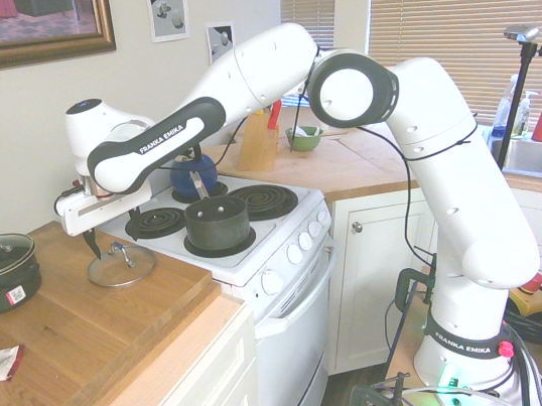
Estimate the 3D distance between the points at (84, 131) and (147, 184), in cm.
20.5
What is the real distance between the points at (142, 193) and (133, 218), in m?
0.063
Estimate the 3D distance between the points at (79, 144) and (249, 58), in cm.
35.0
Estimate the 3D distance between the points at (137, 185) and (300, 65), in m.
0.327
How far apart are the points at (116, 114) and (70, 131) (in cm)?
8.9
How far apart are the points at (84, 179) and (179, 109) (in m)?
0.274
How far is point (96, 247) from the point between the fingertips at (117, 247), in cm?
6.3
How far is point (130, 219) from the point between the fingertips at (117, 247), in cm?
7.9
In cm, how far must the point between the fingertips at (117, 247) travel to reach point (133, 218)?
8.2
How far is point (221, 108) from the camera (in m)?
0.623
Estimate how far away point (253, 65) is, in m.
0.603
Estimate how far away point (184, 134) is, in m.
0.631
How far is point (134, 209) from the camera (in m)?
0.901
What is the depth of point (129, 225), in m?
0.921
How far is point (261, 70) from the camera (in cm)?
60.1
